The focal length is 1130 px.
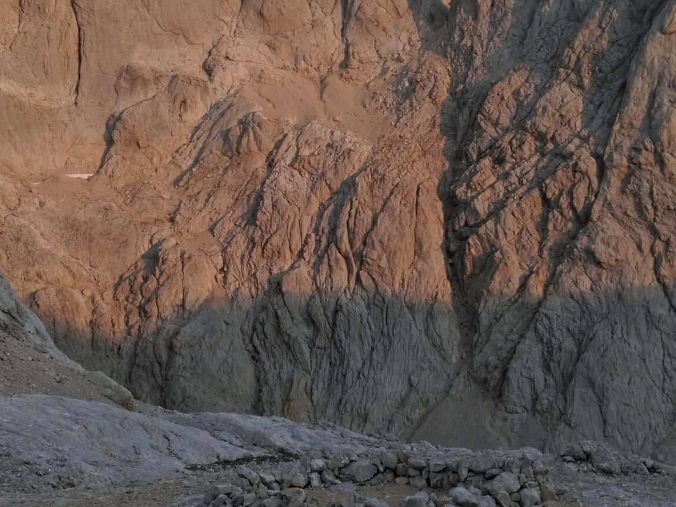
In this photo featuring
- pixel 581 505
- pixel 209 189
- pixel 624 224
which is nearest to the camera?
pixel 581 505

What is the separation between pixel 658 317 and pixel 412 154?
11788 millimetres

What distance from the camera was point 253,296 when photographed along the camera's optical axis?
41.9 metres

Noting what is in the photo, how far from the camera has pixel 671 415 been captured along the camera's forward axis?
3490 centimetres

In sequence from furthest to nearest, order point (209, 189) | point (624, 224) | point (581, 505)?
point (209, 189), point (624, 224), point (581, 505)

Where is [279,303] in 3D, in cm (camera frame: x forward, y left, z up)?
(4121, 216, -180)

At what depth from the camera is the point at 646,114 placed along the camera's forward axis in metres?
38.2

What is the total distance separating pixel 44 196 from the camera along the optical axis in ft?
147

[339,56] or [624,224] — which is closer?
[624,224]

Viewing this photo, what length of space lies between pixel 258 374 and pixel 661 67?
1748 cm

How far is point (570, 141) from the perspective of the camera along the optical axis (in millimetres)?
39811

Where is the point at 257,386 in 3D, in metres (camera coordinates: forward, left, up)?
(40.79, 2.90, -4.79)

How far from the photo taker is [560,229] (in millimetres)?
39061

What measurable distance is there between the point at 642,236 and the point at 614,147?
321 centimetres

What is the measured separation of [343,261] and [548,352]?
8306 mm

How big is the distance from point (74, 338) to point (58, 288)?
1955 mm

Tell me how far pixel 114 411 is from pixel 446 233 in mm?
24587

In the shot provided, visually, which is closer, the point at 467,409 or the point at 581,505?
the point at 581,505

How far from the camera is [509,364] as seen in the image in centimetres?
3798

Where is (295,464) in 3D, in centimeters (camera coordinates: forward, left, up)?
(1174, 44, -219)

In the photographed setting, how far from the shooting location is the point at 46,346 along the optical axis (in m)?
31.1

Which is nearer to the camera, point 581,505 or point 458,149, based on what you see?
point 581,505

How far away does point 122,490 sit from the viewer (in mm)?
11828
